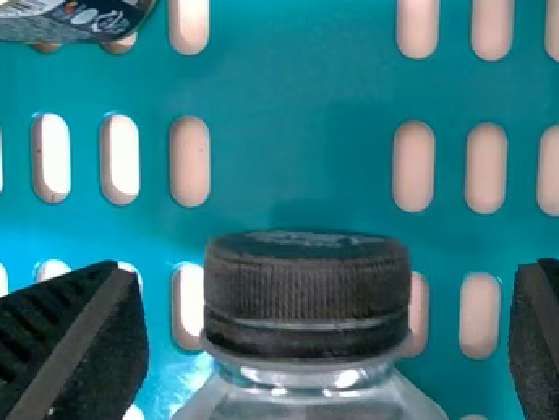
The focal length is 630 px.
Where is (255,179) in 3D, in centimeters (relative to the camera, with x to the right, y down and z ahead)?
(-0.6, -0.8, 16.4)

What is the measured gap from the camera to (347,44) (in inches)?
6.19

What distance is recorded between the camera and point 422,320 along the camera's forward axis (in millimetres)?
160

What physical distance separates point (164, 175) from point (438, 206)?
0.070m

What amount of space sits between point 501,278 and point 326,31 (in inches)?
3.00

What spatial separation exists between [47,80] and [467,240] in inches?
4.48

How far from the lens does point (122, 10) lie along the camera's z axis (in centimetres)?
14.8

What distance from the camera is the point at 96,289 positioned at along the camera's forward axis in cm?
11.4

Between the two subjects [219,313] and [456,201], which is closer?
[219,313]

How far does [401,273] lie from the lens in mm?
117

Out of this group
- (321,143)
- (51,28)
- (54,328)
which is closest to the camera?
(54,328)

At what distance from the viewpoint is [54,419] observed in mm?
86

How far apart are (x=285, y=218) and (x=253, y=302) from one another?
56 millimetres

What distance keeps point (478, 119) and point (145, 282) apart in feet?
0.314

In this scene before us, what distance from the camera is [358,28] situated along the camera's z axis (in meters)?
0.156

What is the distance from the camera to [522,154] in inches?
5.96

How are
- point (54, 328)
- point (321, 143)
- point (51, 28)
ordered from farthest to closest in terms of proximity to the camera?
point (321, 143)
point (51, 28)
point (54, 328)

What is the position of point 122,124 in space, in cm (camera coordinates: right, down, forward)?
(-3.9, -2.2, 16.8)

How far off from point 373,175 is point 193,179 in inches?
1.81

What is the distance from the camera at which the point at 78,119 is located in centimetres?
17.0

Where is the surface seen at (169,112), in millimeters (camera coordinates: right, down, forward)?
(-27, -25, 166)

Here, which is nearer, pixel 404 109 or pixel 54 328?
pixel 54 328

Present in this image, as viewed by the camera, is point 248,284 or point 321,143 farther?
point 321,143
